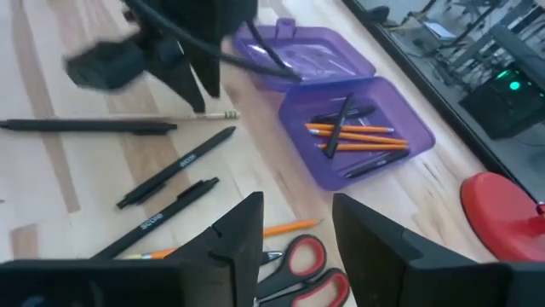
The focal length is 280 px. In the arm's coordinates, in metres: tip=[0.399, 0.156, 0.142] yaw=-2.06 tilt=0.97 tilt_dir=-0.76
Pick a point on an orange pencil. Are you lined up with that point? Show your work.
Orange pencil: at (322, 124)
Spot straight below the gripper: (218, 270)
Error right in the picture ≈ 0.117 m
Error up in the picture ≈ 0.190 m
Picture right, in the arm's axes = (cos(yaw), sin(yaw)) = (cos(-2.06), sin(-2.06)) = (-0.470, -0.883)
Picture up, in the arm's axes = (-sin(yaw), cos(yaw)) = (0.883, -0.470)
Move = error right · picture right + error up · picture up = 0.117 · (-0.470, -0.883) + 0.190 · (0.883, -0.470) = (0.113, -0.193) m
New position = tip + move = (0.399, 0.156) + (0.113, -0.193) = (0.512, -0.037) m
Length of the move = √(0.113² + (-0.193)²) = 0.224 m
Lined up (within 0.02 m)? 0.224 ≥ 0.02, so no
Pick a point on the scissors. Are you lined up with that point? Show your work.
Scissors: at (286, 277)
Spot straight below the gripper: (218, 270)
Error right in the picture ≈ 0.060 m
Error up in the picture ≈ -0.003 m
Picture right, in the arm's axes = (cos(yaw), sin(yaw)) = (cos(-2.06), sin(-2.06)) = (-0.470, -0.883)
Picture up, in the arm's axes = (-sin(yaw), cos(yaw)) = (0.883, -0.470)
Move = error right · picture right + error up · picture up = 0.060 · (-0.470, -0.883) + (-0.003) · (0.883, -0.470) = (-0.031, -0.052) m
New position = tip + move = (0.399, 0.156) + (-0.031, -0.052) = (0.368, 0.104) m
Length of the move = √((-0.031)² + (-0.052)²) = 0.061 m
Lined up (within 0.02 m)? 0.061 ≥ 0.02, so no
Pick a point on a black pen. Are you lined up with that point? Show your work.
Black pen: at (150, 187)
Spot straight below the gripper: (218, 270)
Error right in the picture ≈ -0.070 m
Error up in the picture ≈ 0.064 m
Picture right, in the arm's axes = (cos(yaw), sin(yaw)) = (cos(-2.06), sin(-2.06)) = (-0.470, -0.883)
Picture up, in the arm's axes = (-sin(yaw), cos(yaw)) = (0.883, -0.470)
Move = error right · picture right + error up · picture up = -0.070 · (-0.470, -0.883) + 0.064 · (0.883, -0.470) = (0.089, 0.032) m
New position = tip + move = (0.399, 0.156) + (0.089, 0.032) = (0.488, 0.188) m
Length of the move = √(0.089² + 0.032²) = 0.095 m
Lined up (within 0.02 m)? 0.095 ≥ 0.02, so no
